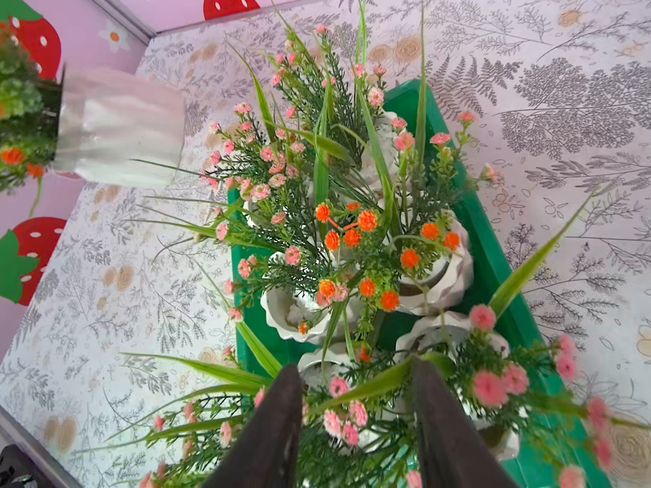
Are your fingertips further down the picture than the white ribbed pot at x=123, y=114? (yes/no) Yes.
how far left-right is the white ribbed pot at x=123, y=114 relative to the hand Left by 19 centimeters.
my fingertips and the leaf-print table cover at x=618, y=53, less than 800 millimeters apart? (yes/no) Yes.
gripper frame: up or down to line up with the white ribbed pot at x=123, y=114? Up.
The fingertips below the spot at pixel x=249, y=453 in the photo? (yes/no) No.
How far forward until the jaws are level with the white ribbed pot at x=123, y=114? 18 centimeters.
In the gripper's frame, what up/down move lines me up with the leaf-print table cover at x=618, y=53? Up by 8 centimeters.
